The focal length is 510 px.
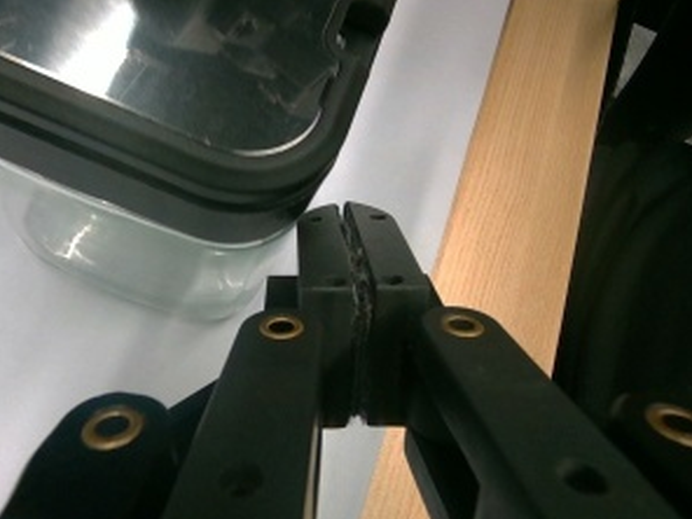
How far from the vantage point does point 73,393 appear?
0.420 ft

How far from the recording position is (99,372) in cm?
13.2

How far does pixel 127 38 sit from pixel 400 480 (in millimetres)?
145

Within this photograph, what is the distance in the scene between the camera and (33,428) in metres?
0.123

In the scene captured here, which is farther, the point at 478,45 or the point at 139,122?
the point at 478,45

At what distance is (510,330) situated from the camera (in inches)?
7.44

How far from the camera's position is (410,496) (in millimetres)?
162

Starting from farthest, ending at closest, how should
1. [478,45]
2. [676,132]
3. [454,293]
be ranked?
[676,132], [478,45], [454,293]

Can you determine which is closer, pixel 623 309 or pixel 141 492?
pixel 141 492

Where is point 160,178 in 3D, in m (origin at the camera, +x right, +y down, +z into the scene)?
(-0.027, -0.012, 0.072)

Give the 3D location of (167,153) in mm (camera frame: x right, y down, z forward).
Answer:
(-25, -15, 70)

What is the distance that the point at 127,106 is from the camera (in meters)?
0.069

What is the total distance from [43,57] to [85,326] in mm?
87

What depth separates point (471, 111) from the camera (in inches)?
8.35

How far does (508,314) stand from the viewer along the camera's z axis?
191 millimetres

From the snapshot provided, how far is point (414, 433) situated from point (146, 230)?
0.059m

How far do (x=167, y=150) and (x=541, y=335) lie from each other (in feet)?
0.531

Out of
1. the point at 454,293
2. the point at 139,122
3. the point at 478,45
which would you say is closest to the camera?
the point at 139,122

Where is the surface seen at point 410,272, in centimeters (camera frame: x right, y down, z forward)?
(1.1, 0.2, 8.6)

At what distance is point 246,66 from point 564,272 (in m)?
0.166

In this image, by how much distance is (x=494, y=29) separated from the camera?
0.236m

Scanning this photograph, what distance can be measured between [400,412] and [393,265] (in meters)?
0.025

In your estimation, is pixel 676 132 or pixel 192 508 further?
pixel 676 132
